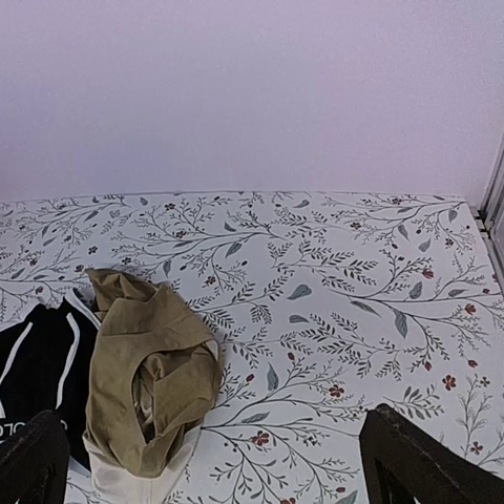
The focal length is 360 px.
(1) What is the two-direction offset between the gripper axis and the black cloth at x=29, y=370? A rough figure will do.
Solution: left by 23 cm, down by 22 cm
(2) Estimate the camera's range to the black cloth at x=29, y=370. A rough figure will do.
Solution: approx. 40 cm
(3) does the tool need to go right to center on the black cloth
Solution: no
